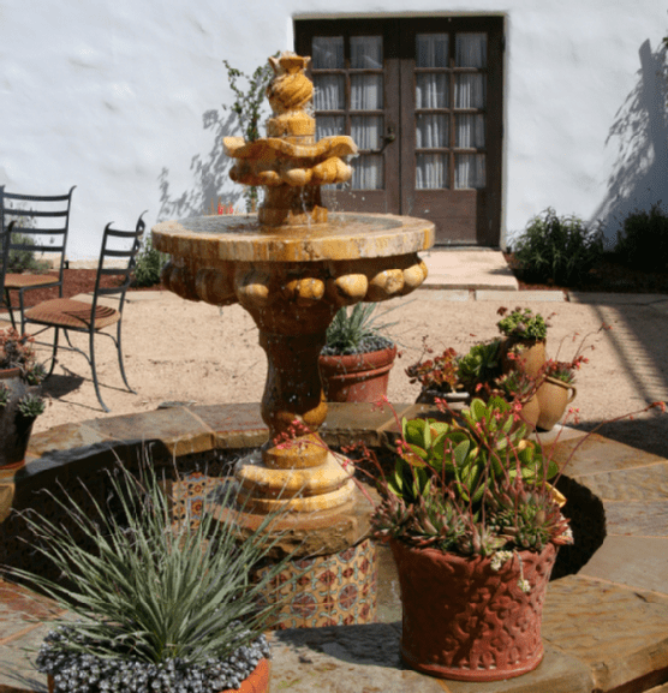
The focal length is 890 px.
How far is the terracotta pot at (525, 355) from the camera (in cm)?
384.8
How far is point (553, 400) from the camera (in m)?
3.734
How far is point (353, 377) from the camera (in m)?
4.551
